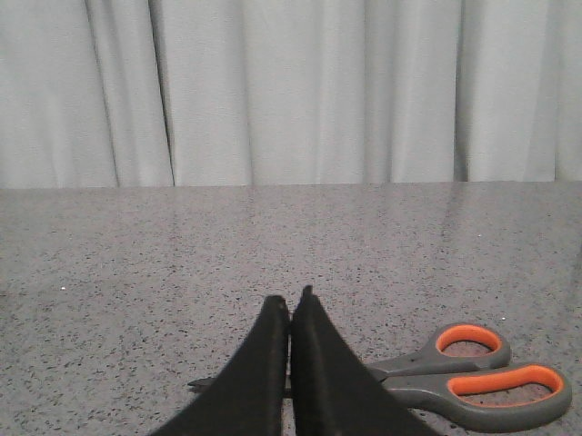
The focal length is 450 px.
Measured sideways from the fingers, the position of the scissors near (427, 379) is 2.9 in right.
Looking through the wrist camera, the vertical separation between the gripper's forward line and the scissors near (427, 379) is 4.0 in down.
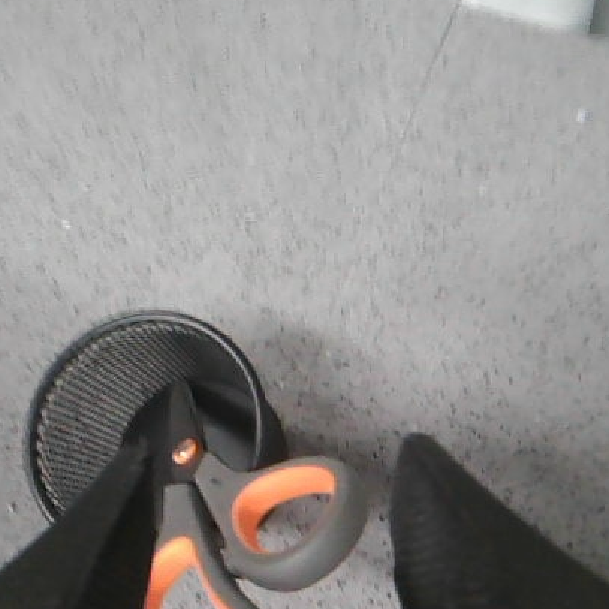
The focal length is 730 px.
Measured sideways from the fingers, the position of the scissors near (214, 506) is 0.7 in left.
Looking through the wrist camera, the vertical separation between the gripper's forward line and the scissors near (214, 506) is 2.6 in down.
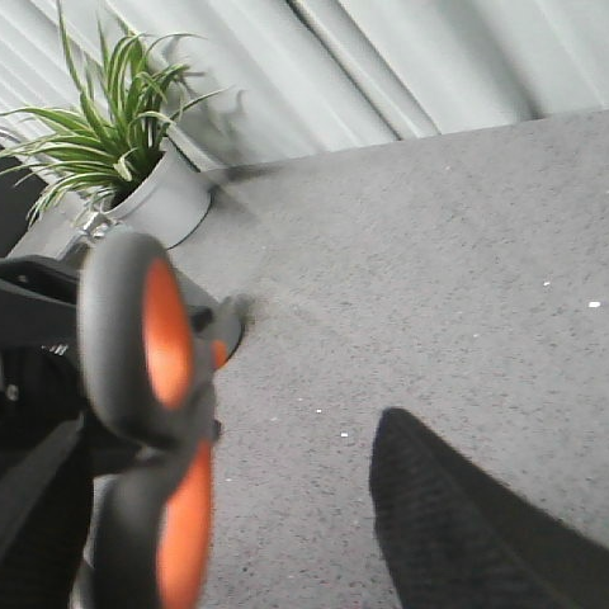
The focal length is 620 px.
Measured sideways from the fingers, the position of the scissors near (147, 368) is 0.6 in left.
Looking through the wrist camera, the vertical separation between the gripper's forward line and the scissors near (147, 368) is 0.8 in up.
